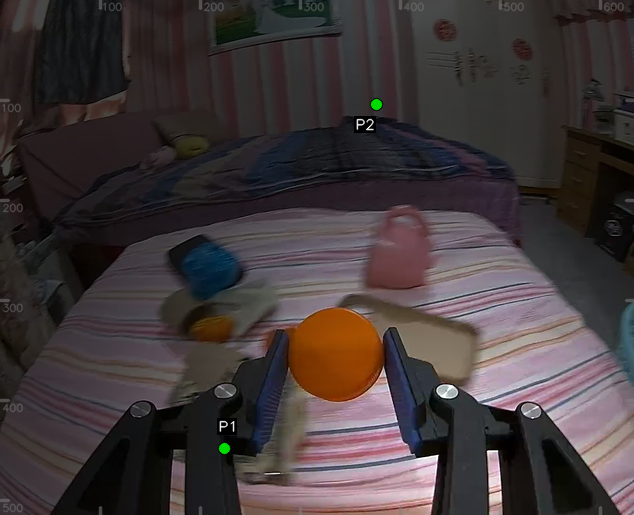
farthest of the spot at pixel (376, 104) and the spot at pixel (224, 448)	the spot at pixel (376, 104)
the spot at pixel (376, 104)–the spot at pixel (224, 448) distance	2.91m
